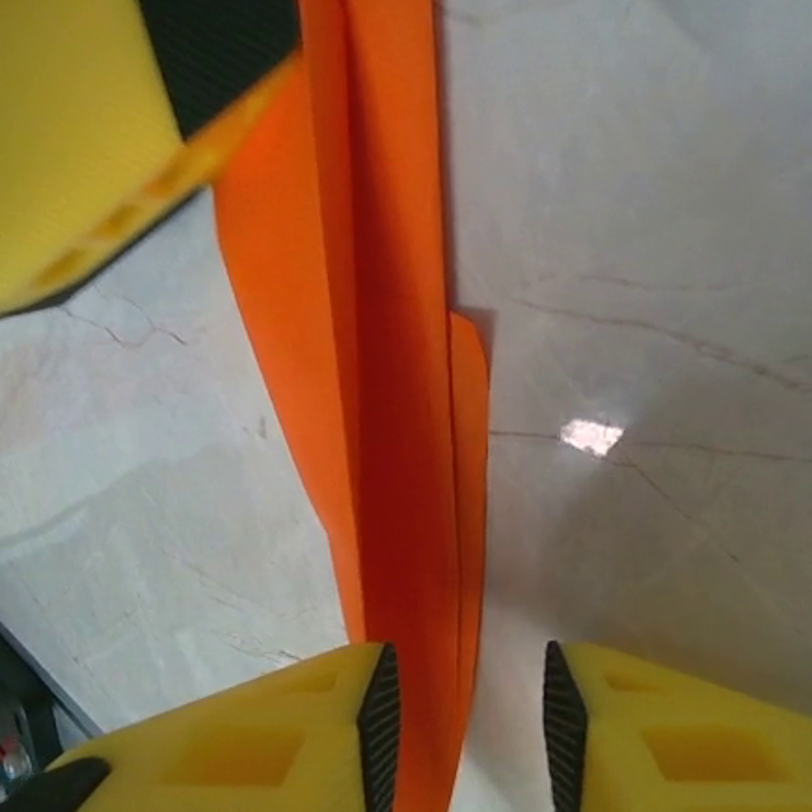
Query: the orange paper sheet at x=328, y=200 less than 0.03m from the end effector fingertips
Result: No.
